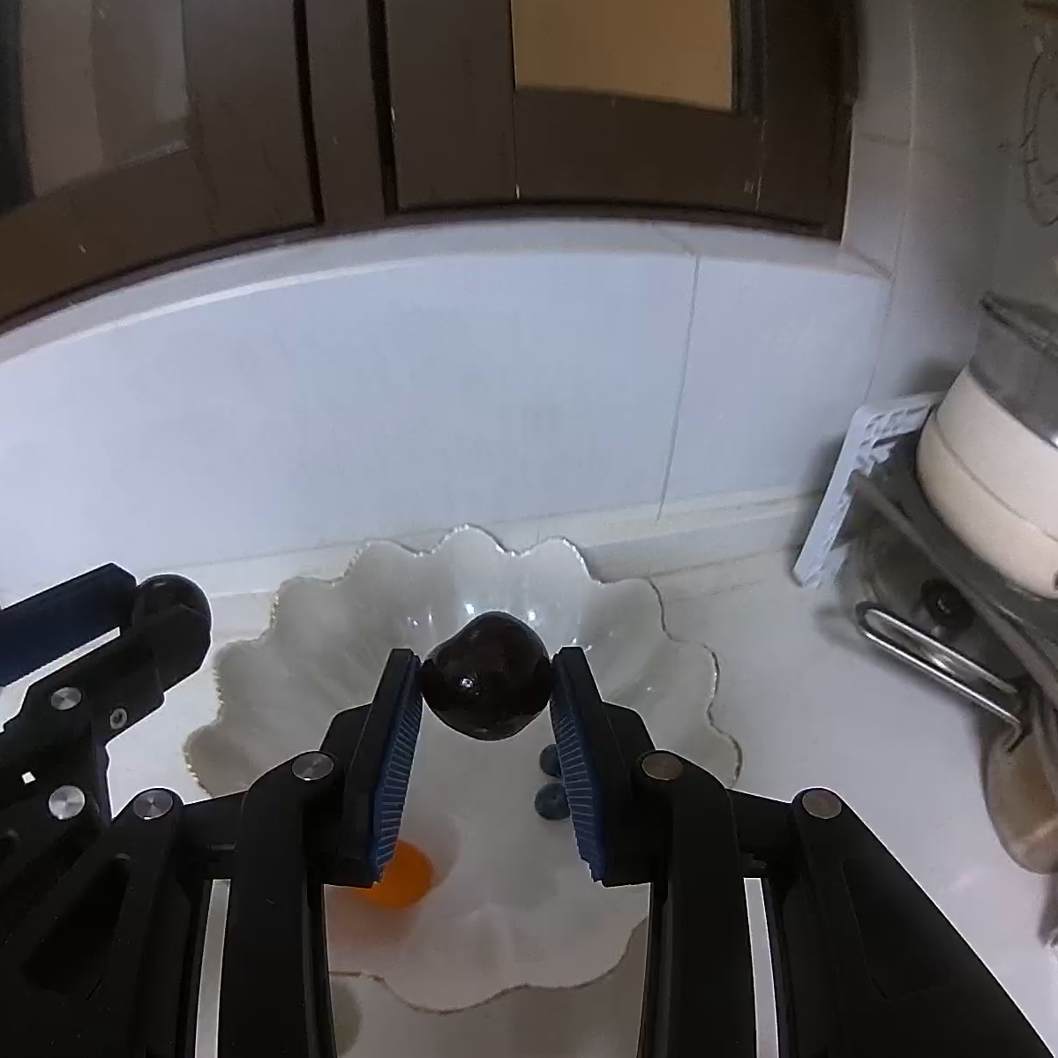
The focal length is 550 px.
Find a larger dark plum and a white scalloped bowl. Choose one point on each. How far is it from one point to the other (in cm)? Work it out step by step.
Larger dark plum: pixel (484, 681), depth ≈ 11.1 cm
White scalloped bowl: pixel (513, 908), depth ≈ 22.4 cm
Difference across the image ≈ 16.4 cm
Depth difference = 22.4 − 11.1 = 11.3 cm
Distance = √(difference across the image² + depth difference²) = √(16.4² + 11.3²) = 19.9 cm
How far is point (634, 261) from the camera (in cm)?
27.6
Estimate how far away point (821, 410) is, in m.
0.37
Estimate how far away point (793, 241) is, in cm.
32.5
